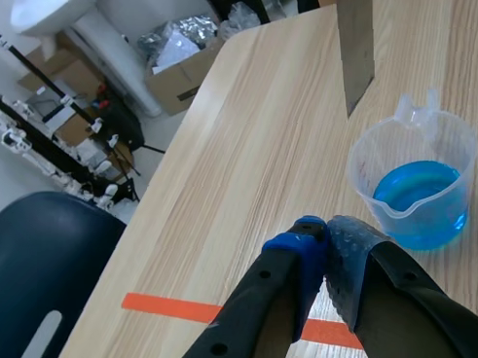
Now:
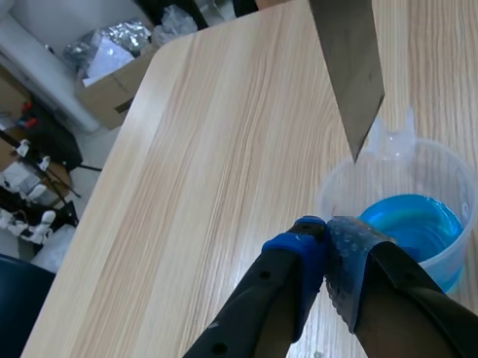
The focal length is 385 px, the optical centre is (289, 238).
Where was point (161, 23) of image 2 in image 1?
[227, 19]
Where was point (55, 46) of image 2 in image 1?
[131, 36]
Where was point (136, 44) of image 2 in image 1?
[203, 37]
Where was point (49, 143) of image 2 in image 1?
[116, 124]
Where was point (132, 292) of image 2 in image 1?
[192, 234]
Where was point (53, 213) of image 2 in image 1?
[115, 187]
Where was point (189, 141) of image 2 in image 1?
[248, 117]
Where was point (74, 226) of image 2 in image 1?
[133, 199]
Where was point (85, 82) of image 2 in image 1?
[154, 70]
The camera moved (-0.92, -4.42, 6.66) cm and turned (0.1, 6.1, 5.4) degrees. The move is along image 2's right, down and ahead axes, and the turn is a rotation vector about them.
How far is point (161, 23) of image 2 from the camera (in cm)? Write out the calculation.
Same point in image 1: (227, 19)
Lens distortion: small
Without the rotation = (227, 19) rotated by (-0.1, -6.1, -5.4) degrees = (163, 23)
Parallax in x = 163 - 161 = 2 px, too small to triangulate
Depth by eye: about 198.7 cm
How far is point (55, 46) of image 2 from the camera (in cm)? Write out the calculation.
Same point in image 1: (131, 36)
Lens distortion: small
Without the rotation = (131, 36) rotated by (-0.1, -6.1, -5.4) degrees = (61, 44)
Parallax in x = 61 - 55 = 6 px, too small to triangulate
Depth by eye: about 205.3 cm
